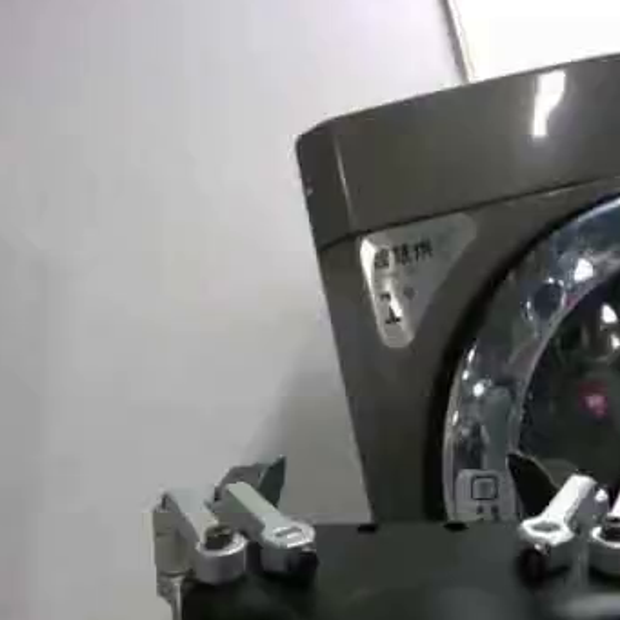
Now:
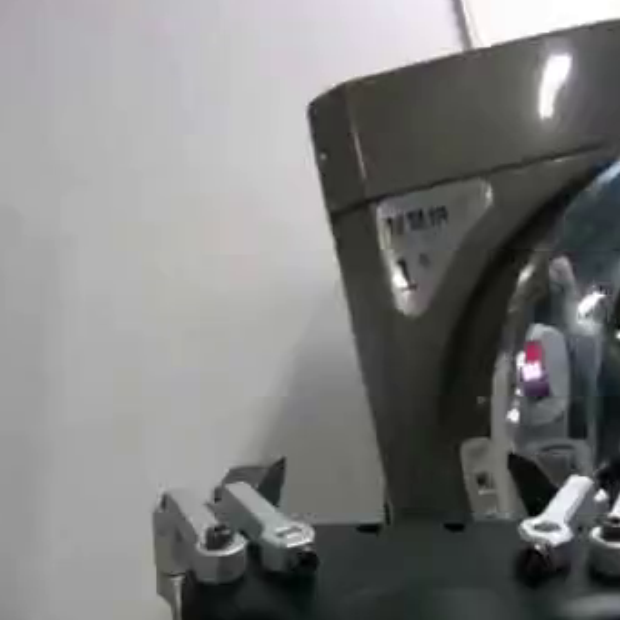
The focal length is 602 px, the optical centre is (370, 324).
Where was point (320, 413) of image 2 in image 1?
[317, 437]
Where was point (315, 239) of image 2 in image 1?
[312, 262]
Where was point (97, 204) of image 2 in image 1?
[96, 228]
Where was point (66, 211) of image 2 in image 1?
[65, 236]
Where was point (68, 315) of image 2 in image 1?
[65, 339]
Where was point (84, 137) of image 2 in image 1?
[84, 162]
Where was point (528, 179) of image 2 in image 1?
[515, 213]
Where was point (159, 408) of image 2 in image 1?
[155, 432]
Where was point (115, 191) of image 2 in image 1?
[114, 216]
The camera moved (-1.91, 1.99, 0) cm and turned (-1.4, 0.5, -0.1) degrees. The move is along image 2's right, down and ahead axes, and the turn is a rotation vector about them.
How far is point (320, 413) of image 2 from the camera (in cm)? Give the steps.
Same point in image 1: (317, 437)
Lens distortion: small
Corrected for the turn = (317, 437) rotated by (1.4, -0.5, 0.1) degrees = (312, 422)
Disparity in y = 422 - 413 = 9 px, too small to triangulate
Depth by eye ~ 132.4 cm
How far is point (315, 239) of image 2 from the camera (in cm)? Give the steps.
Same point in image 1: (312, 262)
Lens distortion: small
Corrected for the turn = (312, 262) rotated by (1.4, -0.5, 0.1) degrees = (307, 247)
Disparity in x = 307 - 315 = -8 px, too small to triangulate
Depth by eye ~ 137.1 cm
